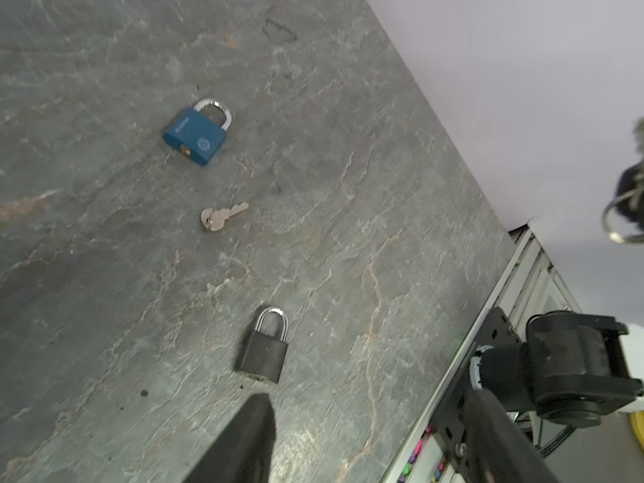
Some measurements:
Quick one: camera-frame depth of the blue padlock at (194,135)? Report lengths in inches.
11.5 in.

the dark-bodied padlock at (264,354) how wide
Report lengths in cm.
3.0 cm.

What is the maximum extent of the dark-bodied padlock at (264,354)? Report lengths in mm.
54 mm.

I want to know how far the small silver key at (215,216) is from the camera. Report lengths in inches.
11.4 in.

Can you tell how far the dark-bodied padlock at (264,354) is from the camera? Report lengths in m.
0.262 m.

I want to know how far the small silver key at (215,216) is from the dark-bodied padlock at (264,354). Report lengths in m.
0.110 m.

